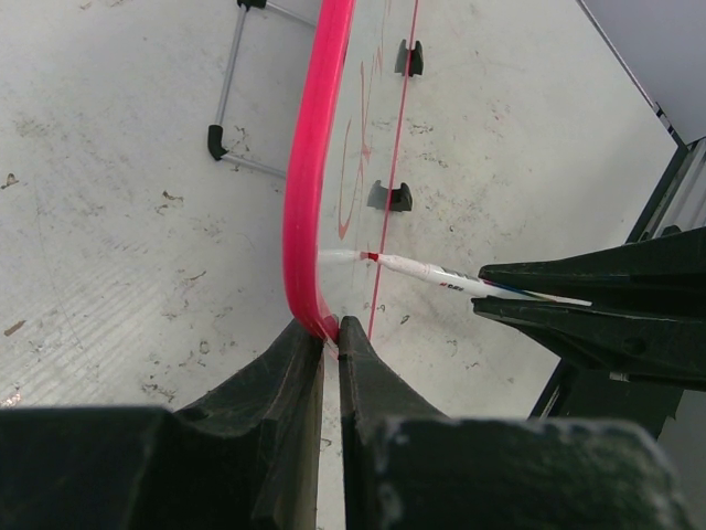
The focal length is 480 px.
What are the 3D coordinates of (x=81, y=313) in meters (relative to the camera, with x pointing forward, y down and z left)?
(0.292, 0.030, 0.170)

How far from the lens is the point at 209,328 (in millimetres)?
327

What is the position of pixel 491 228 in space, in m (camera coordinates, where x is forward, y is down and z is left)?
(0.472, -0.036, -0.136)

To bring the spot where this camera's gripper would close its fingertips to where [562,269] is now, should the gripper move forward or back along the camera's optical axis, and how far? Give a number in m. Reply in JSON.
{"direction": "forward", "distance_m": 0.098}

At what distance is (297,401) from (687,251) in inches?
8.12

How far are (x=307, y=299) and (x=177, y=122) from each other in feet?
0.979

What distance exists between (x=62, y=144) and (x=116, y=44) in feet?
0.280

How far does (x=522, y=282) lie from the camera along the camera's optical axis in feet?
0.854

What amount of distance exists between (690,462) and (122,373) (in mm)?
587

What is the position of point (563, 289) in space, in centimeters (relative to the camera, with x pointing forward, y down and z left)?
(25.7, 1.3, -11.3)

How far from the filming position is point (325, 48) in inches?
3.32

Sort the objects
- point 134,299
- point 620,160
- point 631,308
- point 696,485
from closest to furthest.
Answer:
1. point 631,308
2. point 134,299
3. point 696,485
4. point 620,160

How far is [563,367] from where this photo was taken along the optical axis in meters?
0.481

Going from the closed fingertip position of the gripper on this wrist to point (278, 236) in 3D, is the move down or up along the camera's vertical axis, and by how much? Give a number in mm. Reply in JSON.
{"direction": "up", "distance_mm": 40}

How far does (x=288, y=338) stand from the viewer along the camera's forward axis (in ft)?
0.389

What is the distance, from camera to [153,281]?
12.45 inches

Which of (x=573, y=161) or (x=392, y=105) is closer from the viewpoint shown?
(x=392, y=105)

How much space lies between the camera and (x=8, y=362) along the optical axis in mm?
270

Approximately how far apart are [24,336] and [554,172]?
0.513 m

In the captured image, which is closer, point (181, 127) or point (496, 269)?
point (496, 269)

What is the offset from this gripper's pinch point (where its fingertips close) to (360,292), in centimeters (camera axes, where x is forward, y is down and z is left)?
(23.7, 0.3, -1.3)

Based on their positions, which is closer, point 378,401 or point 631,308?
point 378,401

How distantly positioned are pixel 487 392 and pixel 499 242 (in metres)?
0.146

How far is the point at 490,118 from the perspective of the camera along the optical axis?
19.82 inches

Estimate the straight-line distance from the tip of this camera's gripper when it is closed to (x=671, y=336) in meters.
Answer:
0.161

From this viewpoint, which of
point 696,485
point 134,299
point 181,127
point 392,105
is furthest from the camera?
point 696,485

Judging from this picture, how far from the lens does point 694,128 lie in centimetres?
71.3
